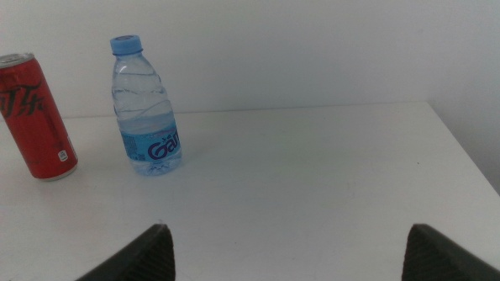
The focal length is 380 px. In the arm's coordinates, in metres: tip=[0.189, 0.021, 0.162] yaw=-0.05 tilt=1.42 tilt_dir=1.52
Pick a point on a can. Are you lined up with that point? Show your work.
Can: pixel (34, 118)
Where the gripper would land, going straight down: below the picture
Offset right in the picture ≈ -0.283 m
Offset up in the picture ≈ 0.318 m
Picture right, in the arm's axes = (cos(yaw), sin(yaw)) = (cos(-0.05), sin(-0.05)) = (0.999, -0.050)
Picture up, in the arm's axes = (-sin(yaw), cos(yaw)) = (0.050, 0.999)
Move = offset right × picture right + offset up × picture up = -0.283 × (0.999, -0.050) + 0.318 × (0.050, 0.999) = (-0.267, 0.332) m
New position = tip + move = (0.189, 0.021) + (-0.267, 0.332) = (-0.078, 0.353) m
Distance to move = √((-0.267)² + 0.332²) = 0.426 m
Lined up (within 0.02 m)? 0.426 ≥ 0.02, so no
